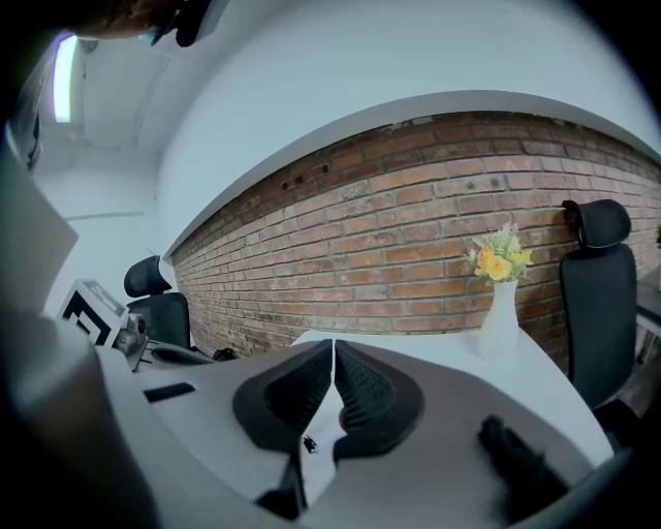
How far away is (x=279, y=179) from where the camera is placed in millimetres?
618

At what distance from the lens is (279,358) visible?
0.078m

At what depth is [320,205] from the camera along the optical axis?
556mm

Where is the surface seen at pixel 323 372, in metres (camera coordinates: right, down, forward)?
(-0.006, 0.074, 0.094)

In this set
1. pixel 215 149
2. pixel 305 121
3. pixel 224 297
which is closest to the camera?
pixel 305 121

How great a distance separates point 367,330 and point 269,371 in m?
0.546

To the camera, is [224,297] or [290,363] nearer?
[290,363]

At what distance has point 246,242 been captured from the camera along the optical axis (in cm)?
76.7

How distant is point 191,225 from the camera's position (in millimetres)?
869

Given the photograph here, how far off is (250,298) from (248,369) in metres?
0.885

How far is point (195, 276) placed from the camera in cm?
119.9

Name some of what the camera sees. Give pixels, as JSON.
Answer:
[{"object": "flower vase", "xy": [498, 315]}]

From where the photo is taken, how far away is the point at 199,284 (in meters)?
1.174

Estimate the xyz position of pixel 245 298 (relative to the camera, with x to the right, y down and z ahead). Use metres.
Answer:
(-0.518, 0.204, 0.845)

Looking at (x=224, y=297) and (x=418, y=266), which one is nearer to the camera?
(x=418, y=266)

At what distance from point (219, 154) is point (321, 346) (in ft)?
3.142

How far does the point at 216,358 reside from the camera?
1004mm

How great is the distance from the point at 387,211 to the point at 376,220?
4.6 centimetres
